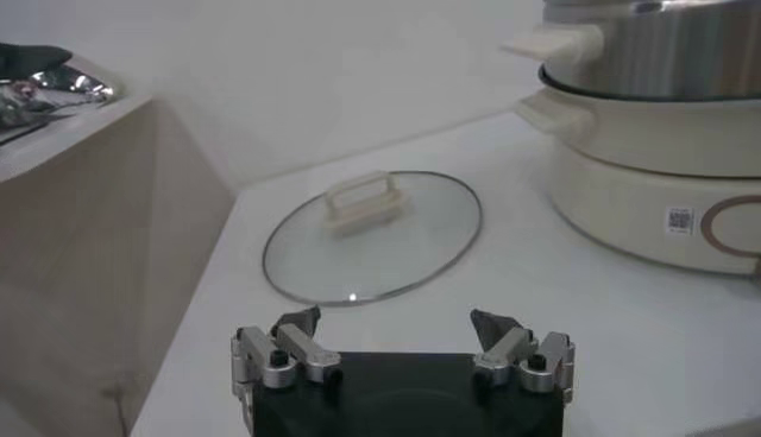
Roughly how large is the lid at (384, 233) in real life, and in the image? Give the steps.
Real span ≈ 27.4 cm
Endpoints: (264, 272), (479, 203)
Span in the image = √((479 − 264)² + (272 − 203)²) = 226 px
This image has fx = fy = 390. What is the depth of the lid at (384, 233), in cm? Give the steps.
Depth = focal length × real span / span in the image = 390 × 27.4 / 226 = 47.3 cm
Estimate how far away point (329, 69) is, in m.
0.651
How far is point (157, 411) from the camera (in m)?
0.334
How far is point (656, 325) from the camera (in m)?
0.287
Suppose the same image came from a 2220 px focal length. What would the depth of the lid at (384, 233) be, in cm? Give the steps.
Depth = focal length × real span / span in the image = 2220 × 27.4 / 226 = 269.2 cm
